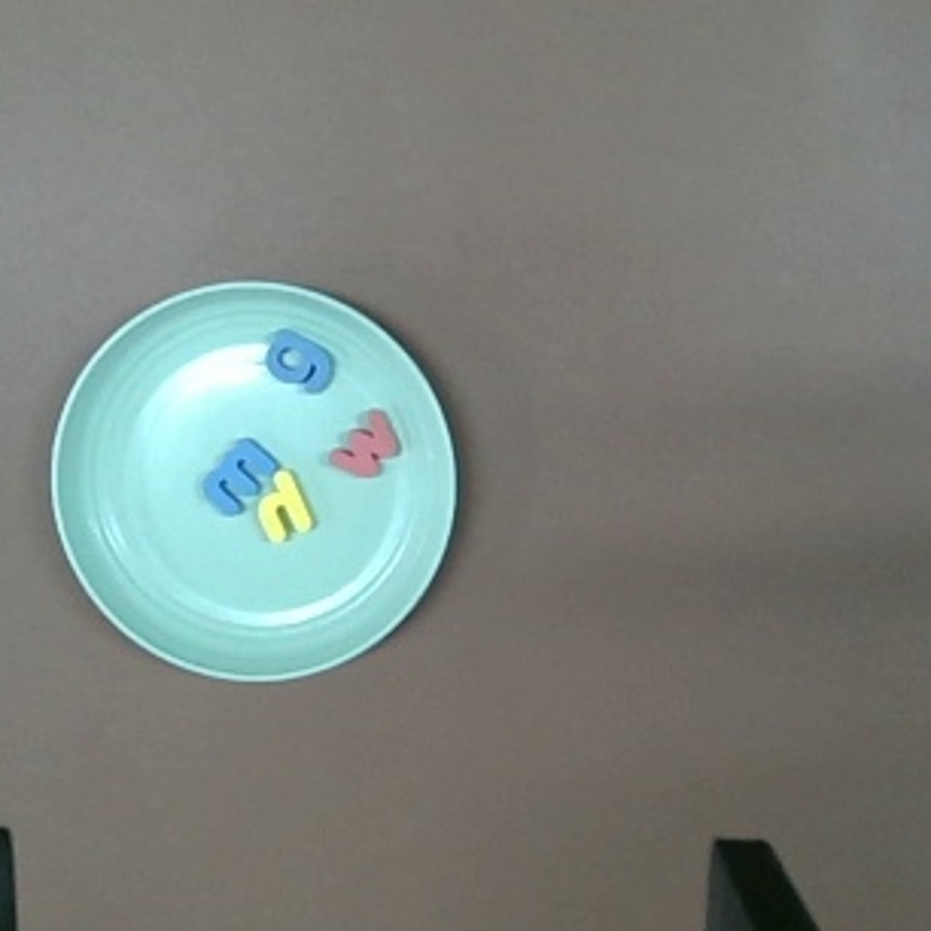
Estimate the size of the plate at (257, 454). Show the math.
Actual span ~ 19.8 cm
Opposite edges: (53, 482), (454, 482)
Apparent span = 454 - 53 = 401 px
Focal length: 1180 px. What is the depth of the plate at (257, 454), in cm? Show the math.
Distance = focal length * actual span / apparent span = 1180 * 19.8 / 401 = 58.3 cm
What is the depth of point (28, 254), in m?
0.591
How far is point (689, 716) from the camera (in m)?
0.626
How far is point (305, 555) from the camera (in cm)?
60.6
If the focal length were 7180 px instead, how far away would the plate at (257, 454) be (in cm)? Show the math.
Distance = focal length * actual span / apparent span = 7180 * 19.8 / 401 = 354.5 cm
